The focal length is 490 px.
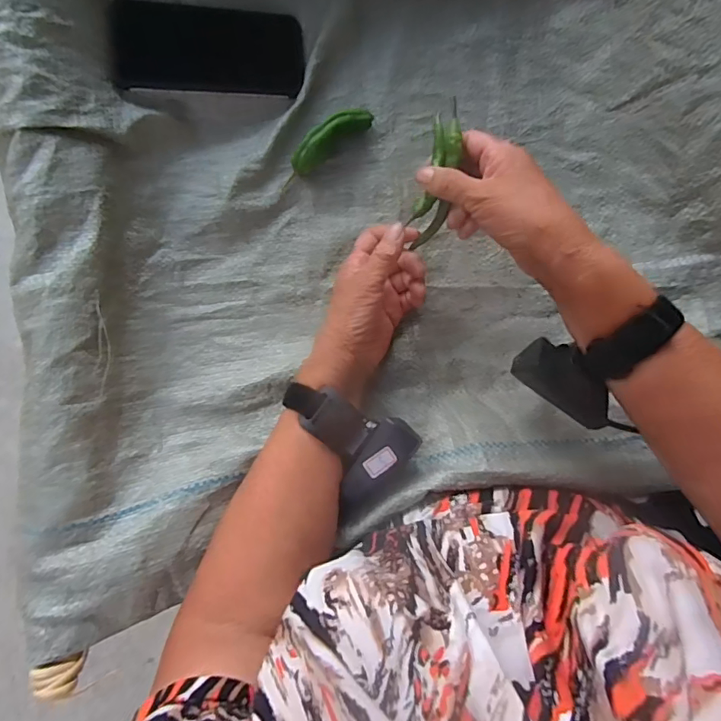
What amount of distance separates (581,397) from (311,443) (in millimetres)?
198

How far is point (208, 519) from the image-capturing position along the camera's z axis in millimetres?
386

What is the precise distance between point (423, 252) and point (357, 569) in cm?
27.7

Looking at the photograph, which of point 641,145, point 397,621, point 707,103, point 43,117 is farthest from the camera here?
point 641,145

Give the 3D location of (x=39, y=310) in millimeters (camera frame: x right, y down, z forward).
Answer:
(-243, -39, 349)

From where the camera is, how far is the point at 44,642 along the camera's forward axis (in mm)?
344

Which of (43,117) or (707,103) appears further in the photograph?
(707,103)

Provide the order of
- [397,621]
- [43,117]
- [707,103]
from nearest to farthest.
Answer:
[397,621] < [43,117] < [707,103]

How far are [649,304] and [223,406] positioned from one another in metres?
0.321

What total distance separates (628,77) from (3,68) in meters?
0.523

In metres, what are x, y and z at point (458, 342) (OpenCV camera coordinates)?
(0.086, -0.020, 0.443)

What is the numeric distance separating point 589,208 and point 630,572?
32.1 centimetres

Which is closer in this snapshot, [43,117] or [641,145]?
[43,117]

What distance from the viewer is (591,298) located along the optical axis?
0.323 meters

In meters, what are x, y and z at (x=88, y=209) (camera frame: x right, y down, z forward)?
(-0.218, -0.121, 0.360)

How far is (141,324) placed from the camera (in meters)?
0.411

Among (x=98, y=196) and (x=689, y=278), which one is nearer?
(x=98, y=196)

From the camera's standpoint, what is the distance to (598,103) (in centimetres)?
44.3

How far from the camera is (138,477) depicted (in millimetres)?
385

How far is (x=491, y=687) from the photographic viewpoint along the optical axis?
0.221 meters

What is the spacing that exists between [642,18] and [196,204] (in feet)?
1.386

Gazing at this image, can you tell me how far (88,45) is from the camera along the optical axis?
0.363 m

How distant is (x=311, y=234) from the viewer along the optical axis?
447 mm
